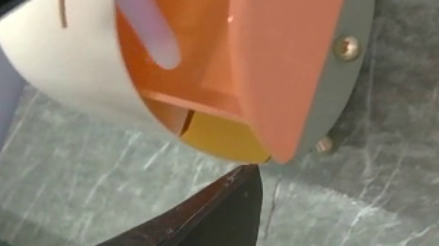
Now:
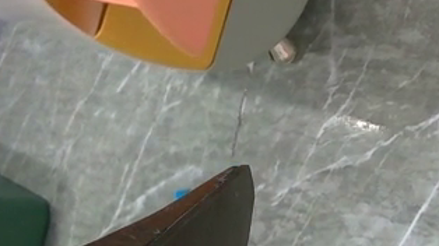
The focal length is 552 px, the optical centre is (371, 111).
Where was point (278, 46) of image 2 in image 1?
[321, 140]
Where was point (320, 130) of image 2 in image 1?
[355, 219]
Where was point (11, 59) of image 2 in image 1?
[28, 128]
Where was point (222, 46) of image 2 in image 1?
hidden
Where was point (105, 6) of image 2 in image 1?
[191, 110]
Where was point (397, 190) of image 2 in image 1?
out of view
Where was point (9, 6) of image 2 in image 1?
[93, 102]
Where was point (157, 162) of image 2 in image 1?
hidden
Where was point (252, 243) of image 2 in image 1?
out of view
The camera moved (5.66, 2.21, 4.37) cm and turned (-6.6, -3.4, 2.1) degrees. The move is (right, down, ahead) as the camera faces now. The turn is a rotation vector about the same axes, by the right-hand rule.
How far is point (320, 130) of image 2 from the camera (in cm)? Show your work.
Match in image 1: (355, 219)
Lens distortion: small
Corrected for the turn = (355, 219) rotated by (6.6, 3.4, -2.1) degrees = (391, 154)
Disparity in x = 391 − 320 = 71 px
Pixels from centre = 391 − 371 = 20 px
Depth = (focal length × move right − pixels from centre × move ahead) ÷ disparity = (552 × 5.66 − 20 × 4.37) ÷ 71 = (3124.32 − 87.4) ÷ 71 = 3036.92 ÷ 71 = 42.8 cm
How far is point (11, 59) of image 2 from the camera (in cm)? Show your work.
Match in image 1: (28, 128)
Lens distortion: too large to triangulate
Estimated depth ≈ 73.6 cm
